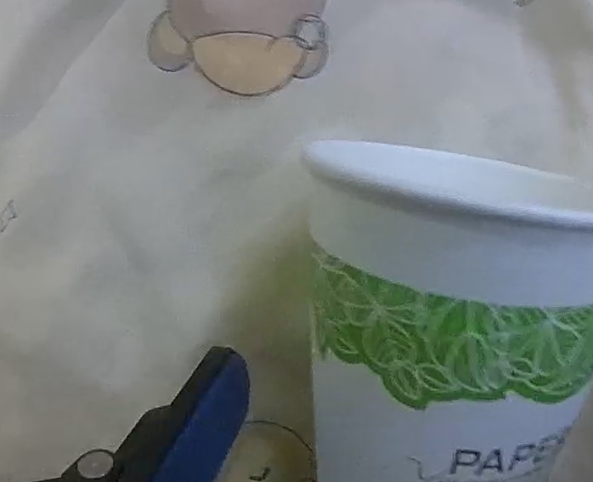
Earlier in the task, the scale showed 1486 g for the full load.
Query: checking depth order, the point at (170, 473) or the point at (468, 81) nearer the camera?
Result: the point at (170, 473)
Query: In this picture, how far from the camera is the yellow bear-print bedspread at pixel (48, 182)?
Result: about 14.0 cm
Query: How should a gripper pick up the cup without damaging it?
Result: Squeeze lightly and keep it upright.
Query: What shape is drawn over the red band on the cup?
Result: The band on the cup is green, not red, and it is covered in pale looping scribbles.
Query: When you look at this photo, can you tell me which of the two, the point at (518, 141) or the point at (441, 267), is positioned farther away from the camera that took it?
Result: the point at (518, 141)
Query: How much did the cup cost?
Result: The photo can't tell that.
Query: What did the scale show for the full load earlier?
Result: 1486 g
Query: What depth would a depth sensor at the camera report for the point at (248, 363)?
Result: about 13.0 cm
